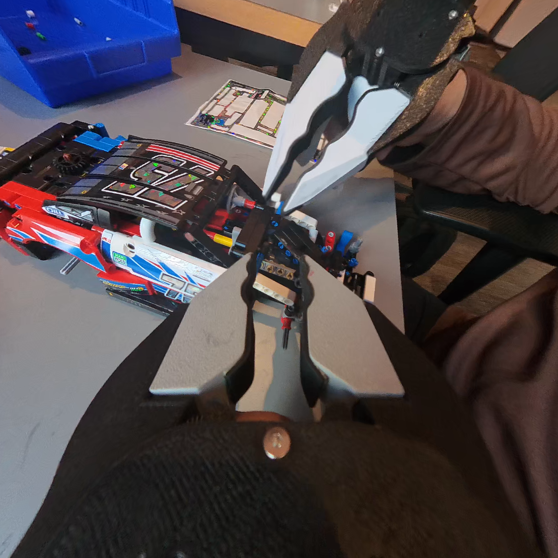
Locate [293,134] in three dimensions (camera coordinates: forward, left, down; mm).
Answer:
(159, -10, -98)

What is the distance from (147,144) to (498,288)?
1583 millimetres

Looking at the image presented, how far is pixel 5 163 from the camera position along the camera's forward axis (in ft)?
0.545

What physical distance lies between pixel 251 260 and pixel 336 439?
0.294 ft

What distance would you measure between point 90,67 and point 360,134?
1.097 ft

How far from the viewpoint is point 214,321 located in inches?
3.35

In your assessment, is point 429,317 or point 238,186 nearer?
point 238,186

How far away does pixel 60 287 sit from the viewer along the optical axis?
0.579 feet

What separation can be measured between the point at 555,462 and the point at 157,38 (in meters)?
0.556

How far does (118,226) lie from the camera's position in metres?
0.156

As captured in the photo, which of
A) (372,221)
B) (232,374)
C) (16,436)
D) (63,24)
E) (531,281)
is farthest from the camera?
(531,281)

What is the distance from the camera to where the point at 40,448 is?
0.428 feet

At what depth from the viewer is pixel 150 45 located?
1.014ft

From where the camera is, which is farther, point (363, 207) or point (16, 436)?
point (363, 207)

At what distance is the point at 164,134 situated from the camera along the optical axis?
29.0cm

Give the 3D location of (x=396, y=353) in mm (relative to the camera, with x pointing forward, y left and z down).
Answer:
(73, -37, 23)

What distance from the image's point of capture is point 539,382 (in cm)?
15.5
